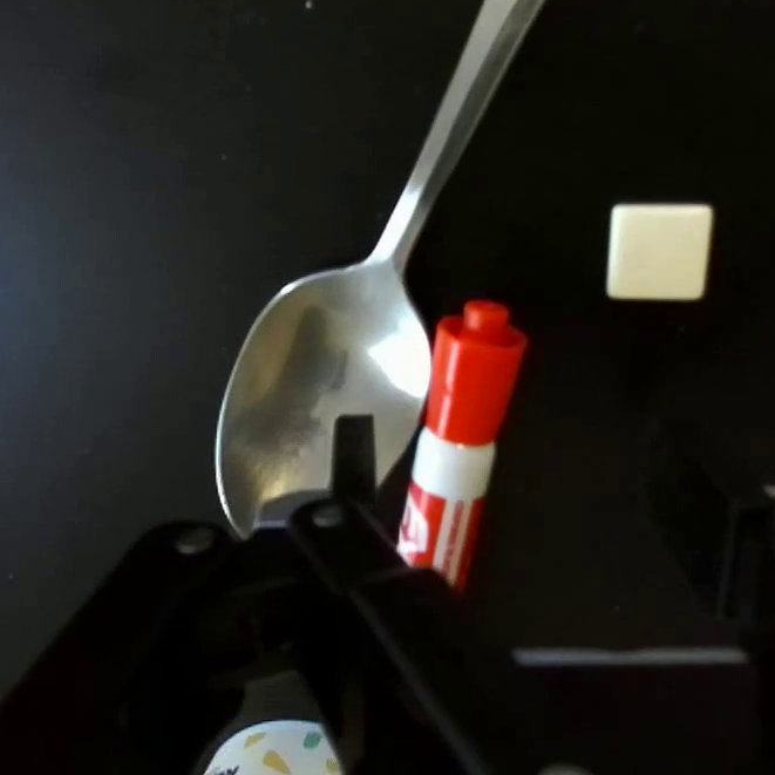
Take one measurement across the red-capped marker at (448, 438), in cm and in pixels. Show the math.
True size ~ 1.5 cm
Opposite edges: (422, 431), (493, 450)
Size in pixels = sqrt((493 - 422)**2 + (450 - 431)**2) = 73 px
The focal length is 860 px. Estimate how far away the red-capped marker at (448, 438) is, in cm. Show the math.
Depth = focal length * true size / size in pixels = 860 * 1.5 / 73 = 17.7 cm
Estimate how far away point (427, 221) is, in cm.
17.8
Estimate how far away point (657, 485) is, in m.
0.168
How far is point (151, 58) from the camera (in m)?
0.177
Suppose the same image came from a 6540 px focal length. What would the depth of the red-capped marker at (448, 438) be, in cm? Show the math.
Depth = focal length * true size / size in pixels = 6540 * 1.5 / 73 = 134.4 cm
